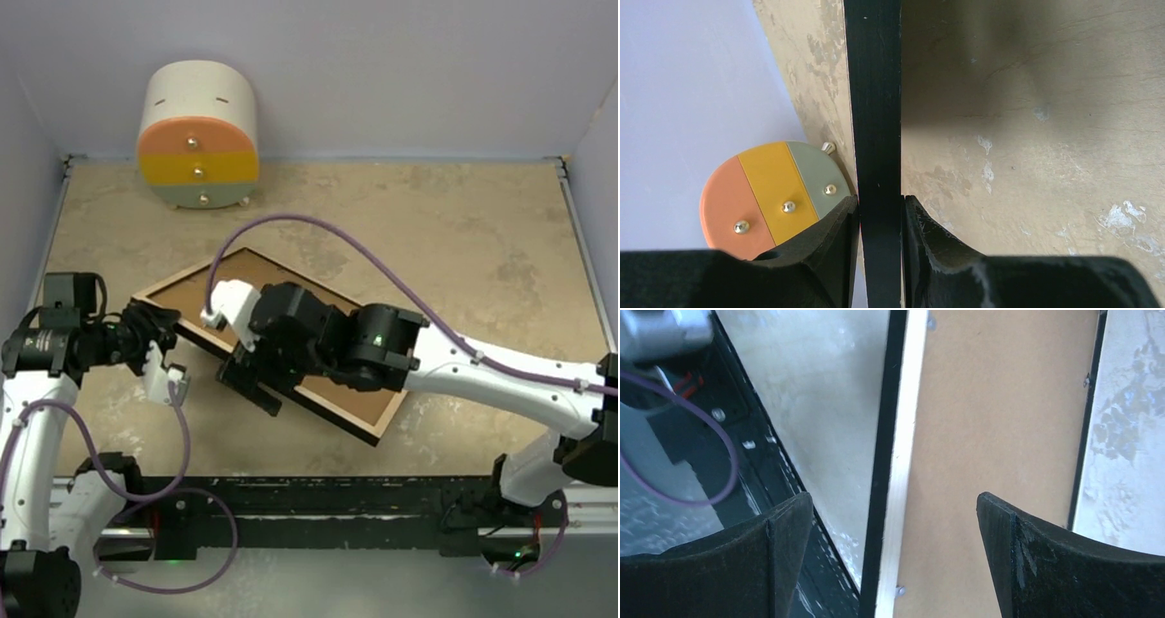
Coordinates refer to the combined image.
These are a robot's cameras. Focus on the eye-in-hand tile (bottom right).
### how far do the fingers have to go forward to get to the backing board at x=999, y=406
Approx. 12.2 cm.

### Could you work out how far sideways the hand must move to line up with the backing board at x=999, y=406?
Roughly 9.5 cm to the right for the backing board at x=999, y=406.

